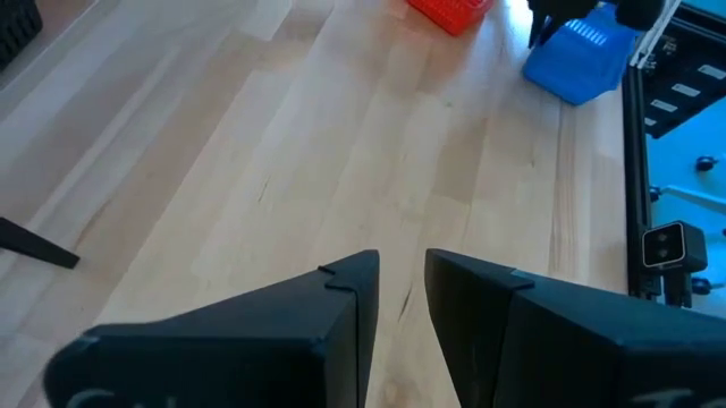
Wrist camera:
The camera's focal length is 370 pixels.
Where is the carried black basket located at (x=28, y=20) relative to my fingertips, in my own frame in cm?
left: 19.9 / up: 8.4 / forward: 13.0
